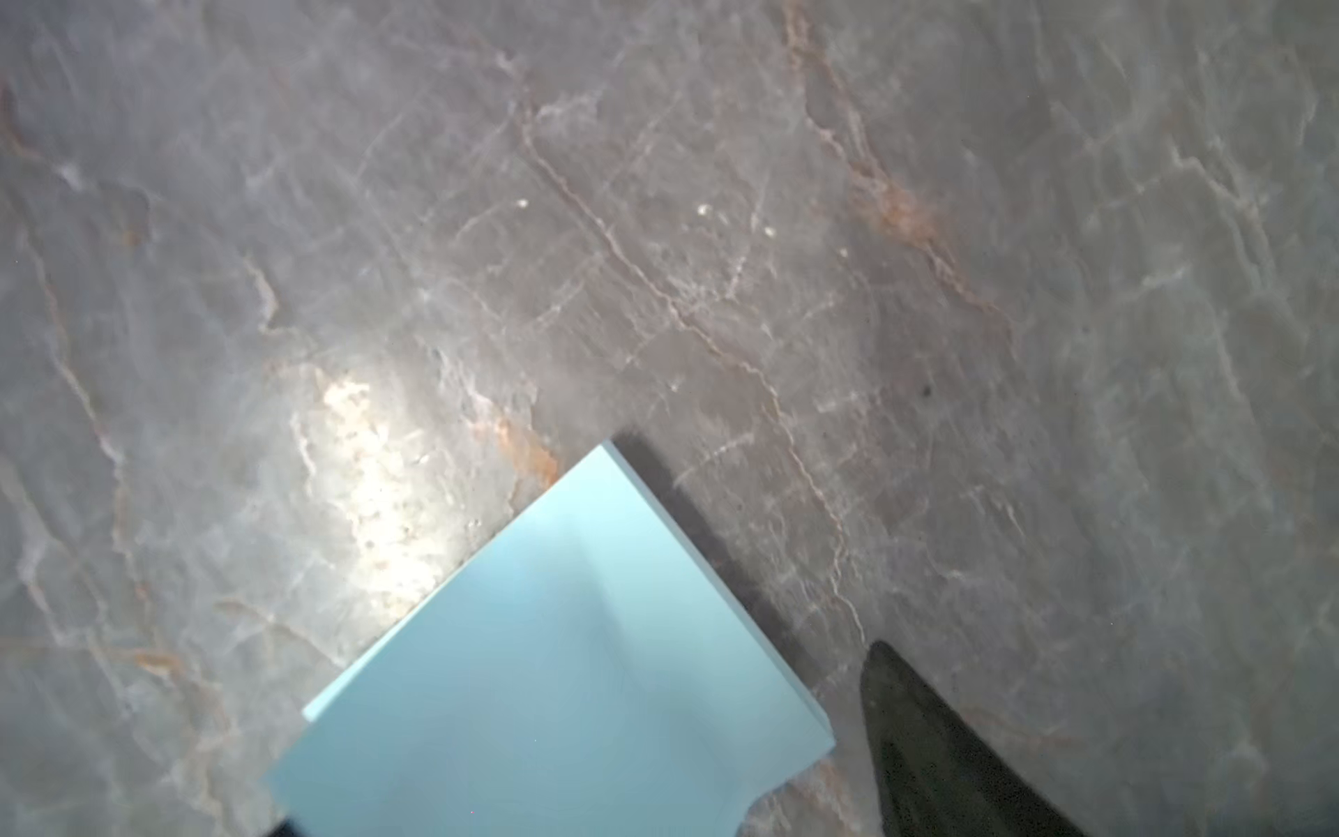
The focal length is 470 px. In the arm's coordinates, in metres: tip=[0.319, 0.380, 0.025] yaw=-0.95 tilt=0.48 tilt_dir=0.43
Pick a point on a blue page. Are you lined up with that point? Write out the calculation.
Blue page: pixel (499, 699)
Spot straight below the gripper: (670, 644)
Gap right in the image ≈ -0.035 m
Gap up in the image ≈ -0.002 m
Image right, in the arm's axes = (cos(yaw), sin(yaw)) = (cos(-0.95), sin(-0.95)) = (0.582, -0.813)
Image up, in the arm's axes = (-sin(yaw), cos(yaw)) = (0.813, 0.582)
Move = gap right × image right + gap up × image up = -0.035 × (0.582, -0.813) + (-0.002) × (0.813, 0.582) = (-0.022, 0.027) m
Target = tip + move = (0.319, 0.380) + (-0.022, 0.027) = (0.297, 0.407) m
Distance to move = √((-0.022)² + 0.027²) = 0.035 m
Lined up (within 0.02 m)? 0.035 ≥ 0.02, so no
